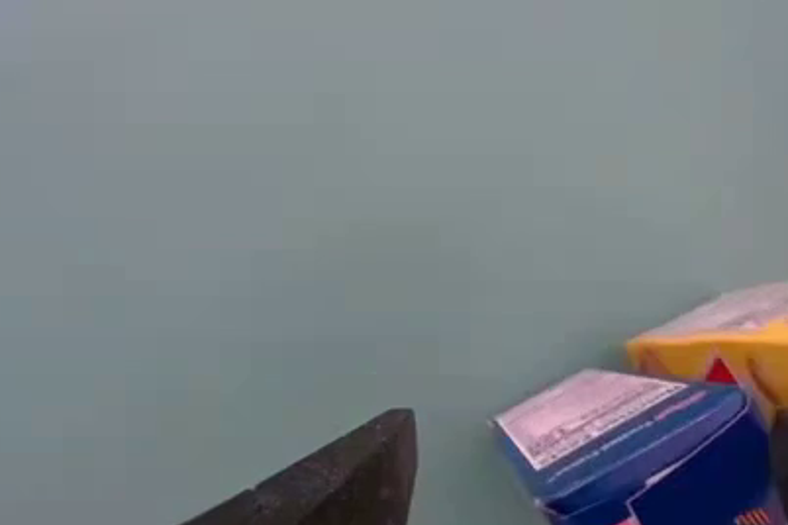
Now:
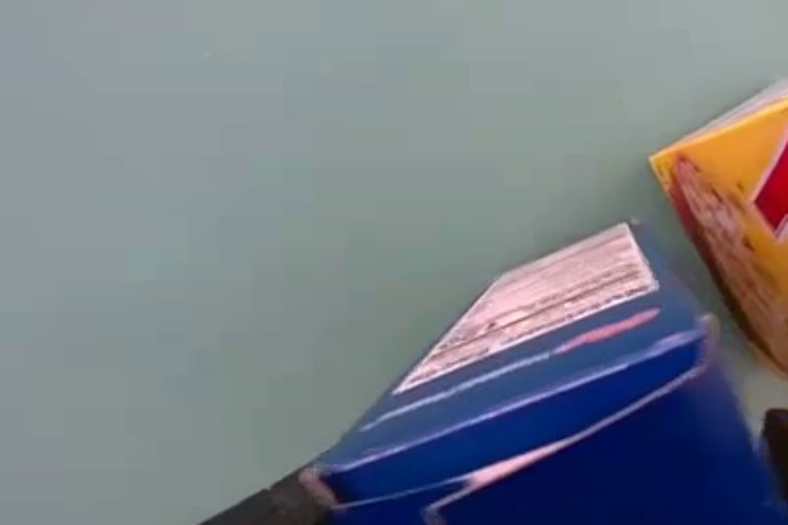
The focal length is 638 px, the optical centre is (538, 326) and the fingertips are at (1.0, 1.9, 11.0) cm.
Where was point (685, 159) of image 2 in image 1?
[650, 352]
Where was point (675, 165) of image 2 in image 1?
[643, 353]
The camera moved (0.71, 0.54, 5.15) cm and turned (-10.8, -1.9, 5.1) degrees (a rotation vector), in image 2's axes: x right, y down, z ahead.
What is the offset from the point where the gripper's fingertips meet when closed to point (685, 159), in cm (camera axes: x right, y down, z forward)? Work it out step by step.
Match in image 1: (650, 352)
Lens distortion: small
With the camera's turn undone = (650, 352) rotated by (10.8, 1.9, -5.1) degrees = (670, 220)
Disparity in y = 220 - 159 = 61 px
Pixels from centre = 220 - 326 = -106 px
Depth = (focal length * move down - pixels from centre * move ahead) / disparity = (638 * 0.54 - (-106) * 5.15) / 61 = (344.52 - (-545.9)) / 61 = 890.42 / 61 = 14.6 cm
Right of the camera = (x - centre x) * depth / focal length = (685 - 538) * 14.6 / 638 = 3.4 cm
Down from the camera = (y - centre y) * depth / focal length = (159 - 326) * 14.6 / 638 = -3.8 cm
From the fingertips = (right, down, depth) - fingertips = (3.4, -3.8, 14.6) - (1.0, 1.9, 11.0) = (2.4, -5.7, 3.6) cm
Is that point where the fingertips would close? no
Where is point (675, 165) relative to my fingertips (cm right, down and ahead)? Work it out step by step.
Match in image 1: (643, 353)
Lens distortion: small
With the camera's turn undone = (643, 353) rotated by (10.8, 1.9, -5.1) degrees = (663, 221)
Disparity in y = 221 - 165 = 56 px
Pixels from centre = 221 - 326 = -105 px
Depth = (focal length * move down - pixels from centre * move ahead) / disparity = (638 * 0.54 - (-105) * 5.15) / 56 = (344.52 - (-540.75)) / 56 = 885.27 / 56 = 15.8 cm
Right of the camera = (x - centre x) * depth / focal length = (675 - 538) * 15.8 / 638 = 3.4 cm
Down from the camera = (y - centre y) * depth / focal length = (165 - 326) * 15.8 / 638 = -4.0 cm
From the fingertips = (right, down, depth) - fingertips = (3.4, -4.0, 15.8) - (1.0, 1.9, 11.0) = (2.4, -5.9, 4.8) cm
Is that point where the fingertips would close? no
